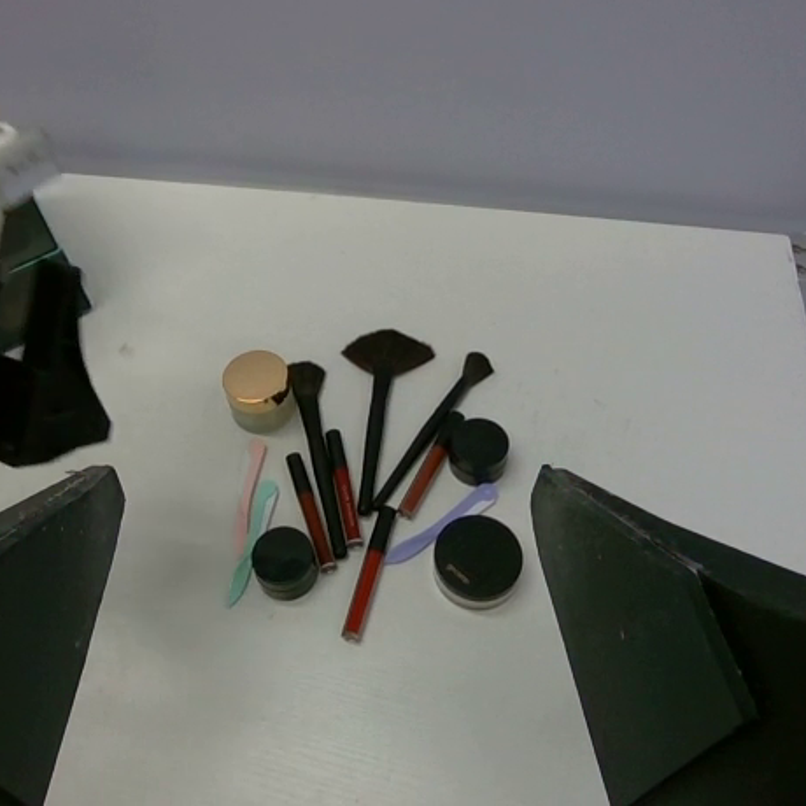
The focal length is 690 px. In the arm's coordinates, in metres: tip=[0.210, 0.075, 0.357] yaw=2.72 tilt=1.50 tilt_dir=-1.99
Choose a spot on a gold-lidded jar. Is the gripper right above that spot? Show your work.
Gold-lidded jar: pixel (254, 377)
Where the gripper would land: (380, 754)
Offset right in the picture ≈ -0.091 m
Offset up in the picture ≈ 0.276 m
Picture right, in the arm's axes = (cos(yaw), sin(yaw)) = (cos(2.72), sin(2.72)) = (-0.912, 0.409)
Picture up, in the arm's axes = (-sin(yaw), cos(yaw)) = (-0.409, -0.912)
Move = offset right × picture right + offset up × picture up = -0.091 × (-0.912, 0.409) + 0.276 × (-0.409, -0.912) = (-0.030, -0.289) m
Target = tip + move = (0.210, 0.075) + (-0.030, -0.289) = (0.180, -0.214) m
Length of the move = √((-0.030)² + (-0.289)²) = 0.291 m
Lined up (within 0.02 m)? 0.291 ≥ 0.02, so no
